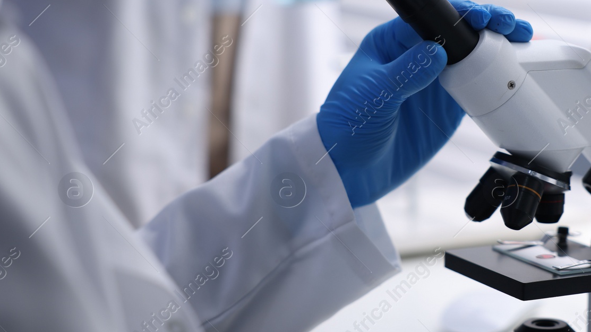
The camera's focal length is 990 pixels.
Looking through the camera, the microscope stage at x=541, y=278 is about 553mm away.
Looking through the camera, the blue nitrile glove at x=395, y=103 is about 623mm away.
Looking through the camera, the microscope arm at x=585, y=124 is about 576mm away.
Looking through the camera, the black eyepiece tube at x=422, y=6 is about 539mm away.
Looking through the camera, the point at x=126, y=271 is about 567mm away.
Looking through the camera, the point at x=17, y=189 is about 442mm away.
